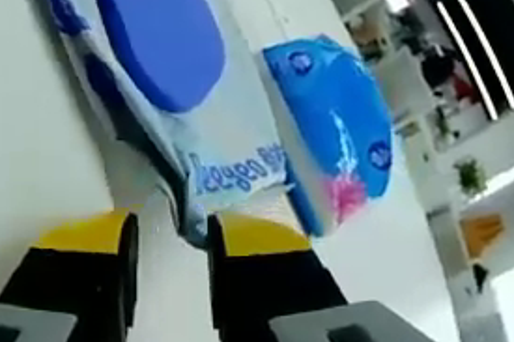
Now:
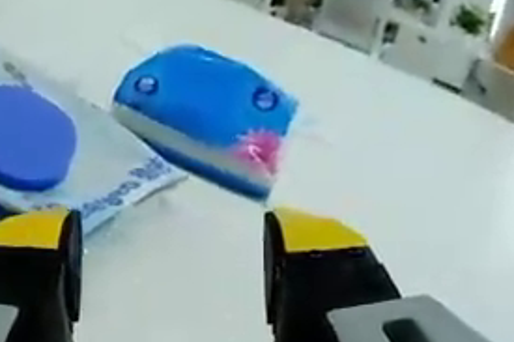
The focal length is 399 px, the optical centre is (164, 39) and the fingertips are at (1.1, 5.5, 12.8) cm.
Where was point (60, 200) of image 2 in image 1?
[186, 142]
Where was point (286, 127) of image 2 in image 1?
[379, 194]
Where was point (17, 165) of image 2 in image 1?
[153, 63]
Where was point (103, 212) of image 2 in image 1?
[233, 188]
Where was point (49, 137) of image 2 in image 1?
[195, 51]
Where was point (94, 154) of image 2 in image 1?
[227, 103]
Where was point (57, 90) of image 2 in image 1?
[218, 0]
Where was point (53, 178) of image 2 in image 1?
[184, 103]
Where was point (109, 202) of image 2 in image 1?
[235, 179]
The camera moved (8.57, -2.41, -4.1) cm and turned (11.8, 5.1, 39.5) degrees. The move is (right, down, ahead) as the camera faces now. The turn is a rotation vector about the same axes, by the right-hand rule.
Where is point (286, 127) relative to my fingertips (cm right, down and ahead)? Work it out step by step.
Match in image 1: (379, 194)
Lens distortion: too large to triangulate
Depth ≈ 27.5 cm
Right of the camera ≈ 8.9 cm
Down from the camera ≈ 6.3 cm
Offset = (right, down, depth) - fingertips = (8.9, 6.3, 27.5) - (1.1, 5.5, 12.8) = (7.8, 0.8, 14.7) cm
Between the fingers? no
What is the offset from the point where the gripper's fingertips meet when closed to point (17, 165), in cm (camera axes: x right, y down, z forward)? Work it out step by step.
Match in image 1: (153, 63)
Lens distortion: too large to triangulate
Depth ≈ 20.6 cm
Right of the camera ≈ -8.3 cm
Down from the camera ≈ 7.1 cm
Offset = (right, down, depth) - fingertips = (-8.3, 7.1, 20.6) - (1.1, 5.5, 12.8) = (-9.4, 1.6, 7.8) cm
Between the fingers? no
